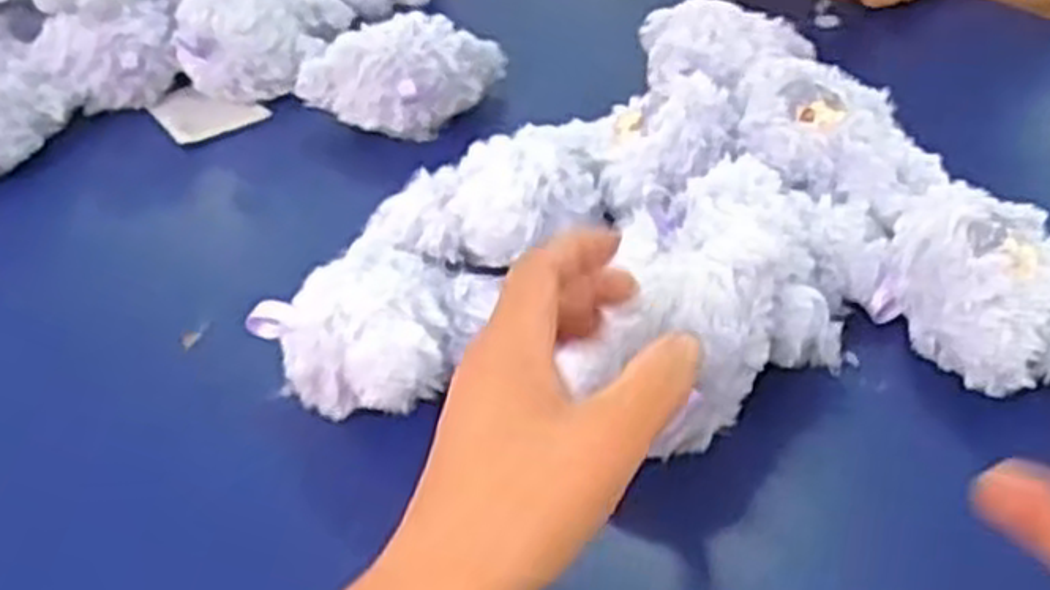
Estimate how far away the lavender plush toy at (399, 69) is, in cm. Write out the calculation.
Edges: (296, 77), (503, 75)
Real span ≈ 14.3 cm
Apparent span = √((503 - 296)² + (77 - 75)²) = 207 px
Focal length ≈ 1120 px
Distance from the camera = focal length × real span / apparent span = 1120 × 14.3 / 207 = 77.4 cm
